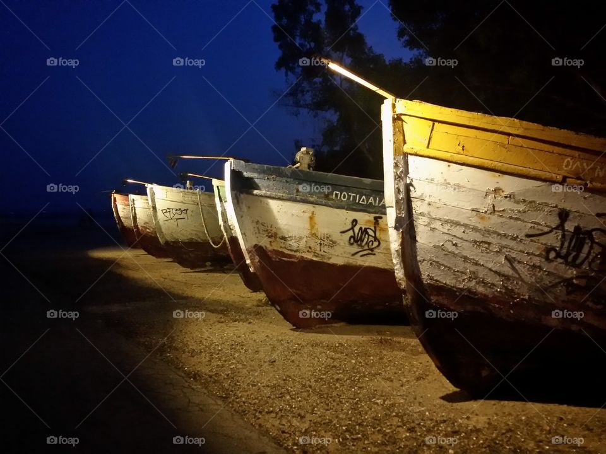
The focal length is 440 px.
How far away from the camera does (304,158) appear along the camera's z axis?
24.8 feet

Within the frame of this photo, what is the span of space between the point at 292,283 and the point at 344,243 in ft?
3.51

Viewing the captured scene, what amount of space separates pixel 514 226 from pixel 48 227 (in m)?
49.5

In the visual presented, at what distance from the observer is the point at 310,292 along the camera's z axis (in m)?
6.75

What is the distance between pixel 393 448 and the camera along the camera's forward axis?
3.25 m

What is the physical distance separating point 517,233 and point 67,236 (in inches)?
1372

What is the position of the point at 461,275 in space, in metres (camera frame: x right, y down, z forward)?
(1.44, 0.44, 3.95)

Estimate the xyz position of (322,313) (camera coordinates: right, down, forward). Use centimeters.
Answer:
(30, 136, 681)

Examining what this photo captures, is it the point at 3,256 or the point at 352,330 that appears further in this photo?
the point at 3,256

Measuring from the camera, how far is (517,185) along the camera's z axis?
3678 mm

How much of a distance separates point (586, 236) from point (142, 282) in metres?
9.97

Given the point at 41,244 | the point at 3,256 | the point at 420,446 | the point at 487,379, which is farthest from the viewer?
the point at 41,244

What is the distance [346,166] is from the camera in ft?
62.7

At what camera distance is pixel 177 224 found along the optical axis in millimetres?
13727

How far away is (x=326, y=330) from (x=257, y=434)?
324 cm

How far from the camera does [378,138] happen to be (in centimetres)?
1777

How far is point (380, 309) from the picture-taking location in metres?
6.72

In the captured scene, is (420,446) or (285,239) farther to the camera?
(285,239)

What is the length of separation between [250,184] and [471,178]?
3.83m

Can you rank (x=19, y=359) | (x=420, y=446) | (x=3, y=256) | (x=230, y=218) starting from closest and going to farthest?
(x=420, y=446)
(x=19, y=359)
(x=230, y=218)
(x=3, y=256)

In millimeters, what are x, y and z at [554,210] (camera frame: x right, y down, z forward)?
(2099, -140, 3635)

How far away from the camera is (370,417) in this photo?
373cm

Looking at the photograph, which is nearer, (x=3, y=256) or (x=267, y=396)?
(x=267, y=396)
